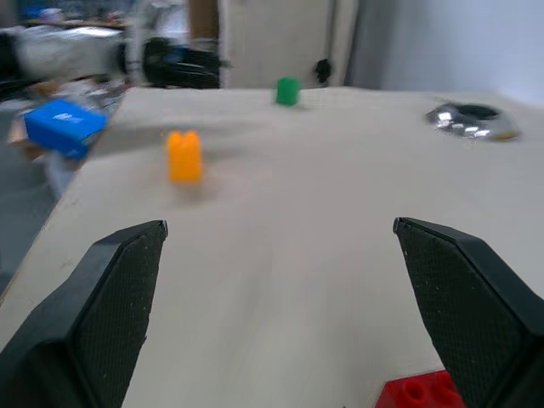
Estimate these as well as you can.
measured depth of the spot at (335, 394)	16.9 cm.
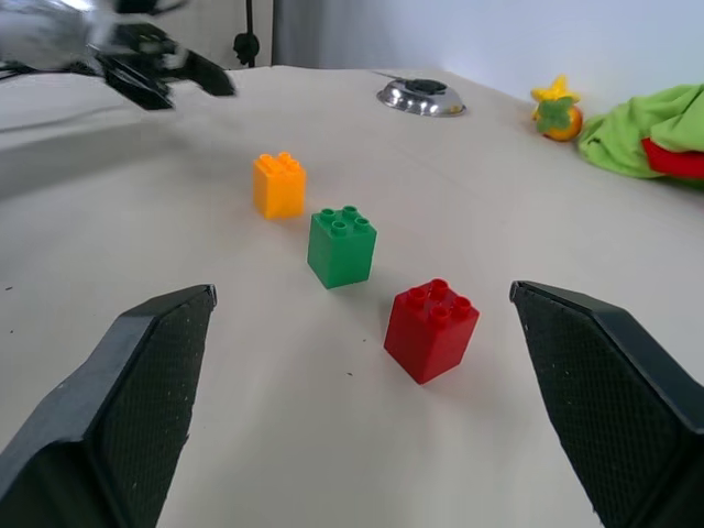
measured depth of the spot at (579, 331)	7.6 cm.
